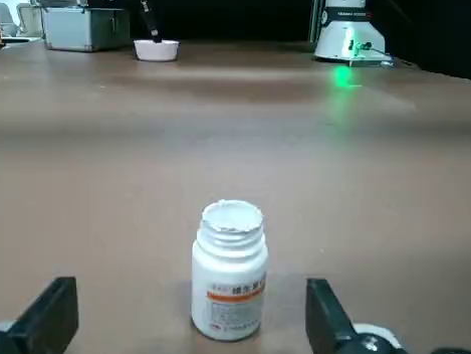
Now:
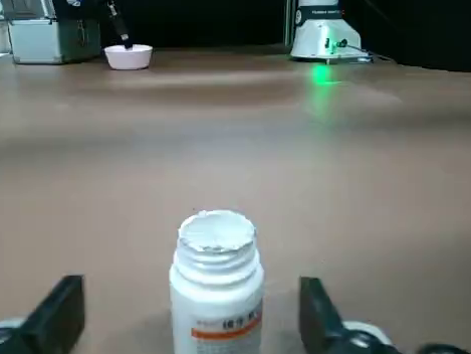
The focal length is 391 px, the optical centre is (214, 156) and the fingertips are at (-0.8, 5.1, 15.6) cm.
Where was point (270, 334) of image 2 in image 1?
[271, 306]
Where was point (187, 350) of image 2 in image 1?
[202, 308]
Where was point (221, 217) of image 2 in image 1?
[237, 206]
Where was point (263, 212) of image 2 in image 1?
[274, 205]
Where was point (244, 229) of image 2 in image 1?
[255, 216]
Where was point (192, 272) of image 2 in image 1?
[211, 247]
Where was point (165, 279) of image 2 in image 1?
[184, 255]
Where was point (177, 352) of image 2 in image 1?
[193, 310]
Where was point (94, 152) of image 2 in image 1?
[123, 140]
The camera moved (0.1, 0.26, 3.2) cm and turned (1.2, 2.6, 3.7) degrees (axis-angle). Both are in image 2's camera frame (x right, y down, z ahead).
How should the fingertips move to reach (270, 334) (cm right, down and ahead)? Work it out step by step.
In image 1: (271, 306)
Lens distortion: small
Without the rotation = (271, 306) rotated by (-1.2, -2.6, -3.7) degrees = (263, 311)
Parallax in y = 311 - 334 = -23 px
Pixels from centre = 311 - 156 = 155 px
Depth = (focal length × move down - pixels from centre × move ahead) / parallax = (391 × 0.26 - 155 × 3.2) / (-23) = (101.66 - 496) / (-23) = -394.34 / (-23) = 17.1 cm
Right of the camera = (x - centre x) × depth / focal length = (270 - 214) × 17.1 / 391 = 2.4 cm
Down from the camera = (y - centre y) × depth / focal length = (334 - 156) × 17.1 / 391 = 7.8 cm
From the fingertips = (right, down, depth) - fingertips = (2.4, 7.8, 17.1) - (-0.8, 5.1, 15.6) = (3.2, 2.7, 1.5) cm
If I closed now, would that point be between the fingertips? no
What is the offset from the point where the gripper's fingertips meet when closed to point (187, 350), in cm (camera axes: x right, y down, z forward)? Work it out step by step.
In image 1: (202, 308)
Lens distortion: small
Without the rotation = (202, 308) rotated by (-1.2, -2.6, -3.7) degrees = (194, 319)
Parallax in y = 319 - 350 = -31 px
Pixels from centre = 319 - 156 = 163 px
Depth = (focal length × move down - pixels from centre × move ahead) / parallax = (391 × 0.26 - 163 × 3.2) / (-31) = (101.66 - 521.6) / (-31) = -419.94 / (-31) = 13.5 cm
Right of the camera = (x - centre x) × depth / focal length = (187 - 214) × 13.5 / 391 = -0.9 cm
Down from the camera = (y - centre y) × depth / focal length = (350 - 156) × 13.5 / 391 = 6.7 cm
From the fingertips = (right, down, depth) - fingertips = (-0.9, 6.7, 13.5) - (-0.8, 5.1, 15.6) = (-0.1, 1.6, -2.1) cm
If I closed now, would that point be between the fingertips? maybe
